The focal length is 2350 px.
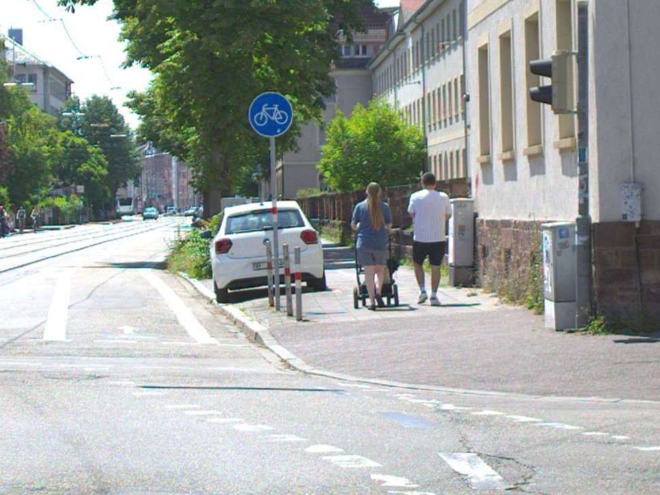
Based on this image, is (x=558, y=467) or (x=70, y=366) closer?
(x=558, y=467)

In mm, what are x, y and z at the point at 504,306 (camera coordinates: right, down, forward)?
(2163, 724, 29349)

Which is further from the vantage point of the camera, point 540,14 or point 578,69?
point 540,14

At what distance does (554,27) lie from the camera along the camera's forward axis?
94.2 ft

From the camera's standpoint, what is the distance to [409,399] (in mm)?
18879

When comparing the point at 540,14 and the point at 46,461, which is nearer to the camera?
the point at 46,461

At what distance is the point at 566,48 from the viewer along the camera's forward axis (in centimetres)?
2698

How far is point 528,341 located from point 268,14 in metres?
28.9

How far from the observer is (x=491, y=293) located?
32191mm

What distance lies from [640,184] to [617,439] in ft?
27.8

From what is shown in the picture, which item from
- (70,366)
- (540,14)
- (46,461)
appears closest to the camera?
(46,461)

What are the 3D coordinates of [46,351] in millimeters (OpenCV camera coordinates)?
(-2927, 1067, 24196)

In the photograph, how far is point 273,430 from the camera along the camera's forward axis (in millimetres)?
15586

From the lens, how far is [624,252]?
921 inches

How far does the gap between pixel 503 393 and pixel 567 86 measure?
315 inches

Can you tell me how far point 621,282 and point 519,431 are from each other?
785cm

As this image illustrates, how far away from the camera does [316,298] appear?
33673 millimetres

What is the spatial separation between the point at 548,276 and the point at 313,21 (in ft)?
79.3

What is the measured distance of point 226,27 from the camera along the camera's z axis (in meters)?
51.9

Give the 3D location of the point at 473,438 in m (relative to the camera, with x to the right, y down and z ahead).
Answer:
(0.93, 1.22, 15.23)

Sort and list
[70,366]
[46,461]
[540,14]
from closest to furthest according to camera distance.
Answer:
[46,461] → [70,366] → [540,14]

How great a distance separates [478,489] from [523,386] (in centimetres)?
742

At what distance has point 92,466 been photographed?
43.7 feet
